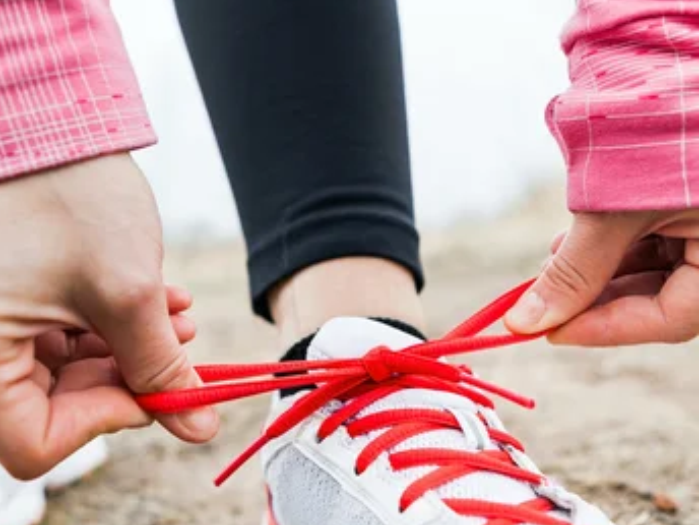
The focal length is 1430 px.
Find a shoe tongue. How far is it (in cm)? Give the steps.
Location: (389, 336)
Edges: (334, 318), (504, 503)
Size in pixels = √((504 − 334)² + (503 − 318)²) = 251 px
Real size ≈ 12.0 cm
Distance = focal length × real size / size in pixels = 1430 × 12.0 / 251 = 68.4 cm
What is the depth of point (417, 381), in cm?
67.9
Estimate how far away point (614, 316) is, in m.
0.659
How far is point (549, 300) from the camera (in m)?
0.653
